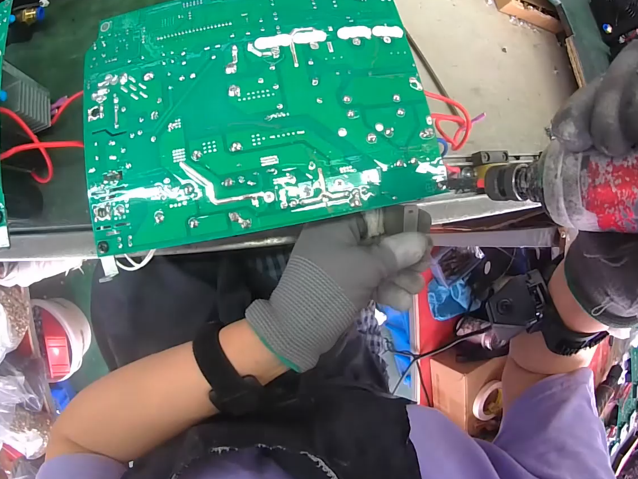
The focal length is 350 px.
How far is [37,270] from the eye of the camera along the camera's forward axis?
1.625 feet

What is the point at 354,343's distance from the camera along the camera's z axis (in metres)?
0.382

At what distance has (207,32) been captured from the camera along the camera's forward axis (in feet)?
0.614

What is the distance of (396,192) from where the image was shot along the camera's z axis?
20.8 cm

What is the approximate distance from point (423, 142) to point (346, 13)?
10.4cm

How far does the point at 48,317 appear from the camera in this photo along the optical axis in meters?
0.718

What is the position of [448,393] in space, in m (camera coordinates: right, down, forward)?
(0.347, 0.419, 0.811)

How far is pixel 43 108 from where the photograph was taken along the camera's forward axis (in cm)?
18.6

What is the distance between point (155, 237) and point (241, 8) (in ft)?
0.530

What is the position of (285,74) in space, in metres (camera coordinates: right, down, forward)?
(-0.020, -0.101, 0.195)

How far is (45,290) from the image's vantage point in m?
0.850

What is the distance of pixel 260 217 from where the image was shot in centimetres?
19.6

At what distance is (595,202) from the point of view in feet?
0.311

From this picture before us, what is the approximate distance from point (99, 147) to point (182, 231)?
7.8cm

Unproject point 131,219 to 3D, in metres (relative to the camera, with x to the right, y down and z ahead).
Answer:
(-0.112, -0.009, 0.185)

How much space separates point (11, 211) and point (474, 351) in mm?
863
